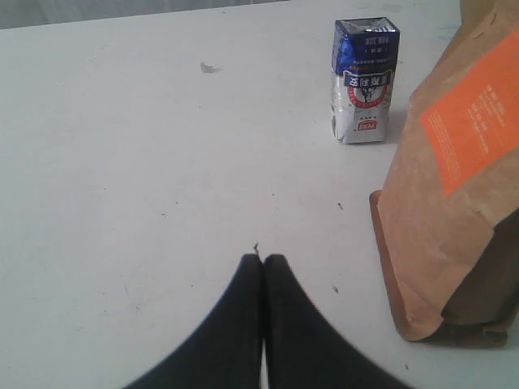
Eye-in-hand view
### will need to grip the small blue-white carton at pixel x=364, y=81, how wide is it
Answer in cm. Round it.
5 cm

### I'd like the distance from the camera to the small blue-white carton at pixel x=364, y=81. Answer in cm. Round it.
33 cm

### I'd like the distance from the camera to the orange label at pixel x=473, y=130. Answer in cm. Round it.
19 cm

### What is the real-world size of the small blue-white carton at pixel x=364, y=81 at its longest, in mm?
105 mm

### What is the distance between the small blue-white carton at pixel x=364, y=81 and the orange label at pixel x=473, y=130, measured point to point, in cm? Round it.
16 cm

